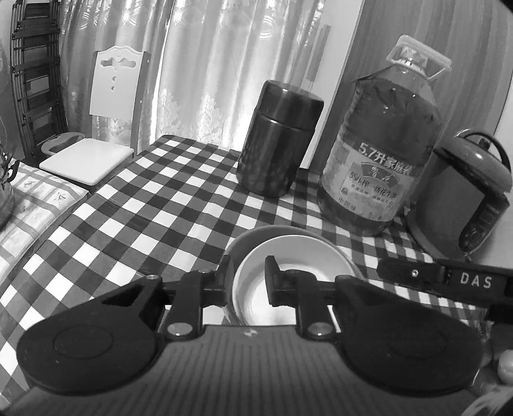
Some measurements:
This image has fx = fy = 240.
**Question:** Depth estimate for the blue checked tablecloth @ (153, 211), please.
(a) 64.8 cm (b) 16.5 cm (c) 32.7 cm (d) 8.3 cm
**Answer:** (c) 32.7 cm

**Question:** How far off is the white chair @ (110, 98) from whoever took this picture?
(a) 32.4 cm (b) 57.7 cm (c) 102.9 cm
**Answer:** (c) 102.9 cm

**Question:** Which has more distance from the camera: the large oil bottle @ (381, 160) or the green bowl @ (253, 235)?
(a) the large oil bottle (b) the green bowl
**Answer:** (a) the large oil bottle

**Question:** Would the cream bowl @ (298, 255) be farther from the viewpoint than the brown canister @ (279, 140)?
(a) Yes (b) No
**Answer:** (b) No

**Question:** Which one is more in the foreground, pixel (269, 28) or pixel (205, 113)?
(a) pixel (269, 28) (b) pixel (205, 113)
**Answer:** (a) pixel (269, 28)

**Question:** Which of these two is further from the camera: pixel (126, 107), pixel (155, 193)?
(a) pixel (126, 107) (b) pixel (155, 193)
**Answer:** (a) pixel (126, 107)

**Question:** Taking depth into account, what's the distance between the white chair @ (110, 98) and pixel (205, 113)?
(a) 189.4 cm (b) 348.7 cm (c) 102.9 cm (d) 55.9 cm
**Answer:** (d) 55.9 cm

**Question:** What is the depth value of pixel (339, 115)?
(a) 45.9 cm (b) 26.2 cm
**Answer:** (a) 45.9 cm

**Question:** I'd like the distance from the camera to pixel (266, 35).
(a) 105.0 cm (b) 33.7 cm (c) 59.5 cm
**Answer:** (a) 105.0 cm

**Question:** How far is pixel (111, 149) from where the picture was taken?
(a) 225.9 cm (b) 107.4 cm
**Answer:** (b) 107.4 cm

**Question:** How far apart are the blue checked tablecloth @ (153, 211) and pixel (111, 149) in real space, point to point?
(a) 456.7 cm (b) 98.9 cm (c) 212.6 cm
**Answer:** (b) 98.9 cm

